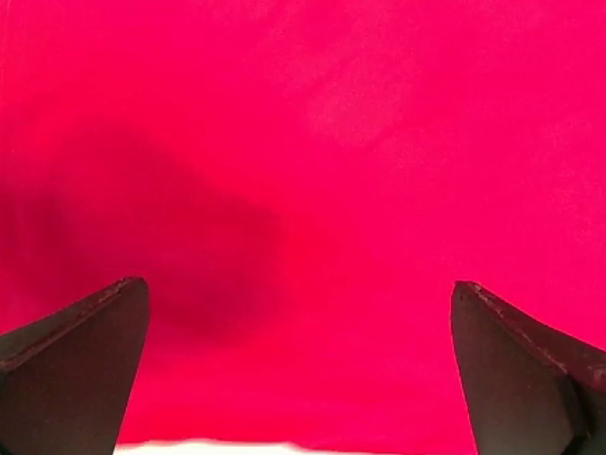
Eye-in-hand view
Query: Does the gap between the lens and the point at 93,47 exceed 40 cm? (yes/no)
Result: No.
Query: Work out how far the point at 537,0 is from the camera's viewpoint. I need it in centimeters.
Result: 22.2
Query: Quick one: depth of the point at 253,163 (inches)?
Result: 8.8
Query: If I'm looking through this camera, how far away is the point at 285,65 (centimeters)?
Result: 21.1
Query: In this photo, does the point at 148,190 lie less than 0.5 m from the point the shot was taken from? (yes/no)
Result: Yes.
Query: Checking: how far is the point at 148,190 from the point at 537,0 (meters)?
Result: 0.178
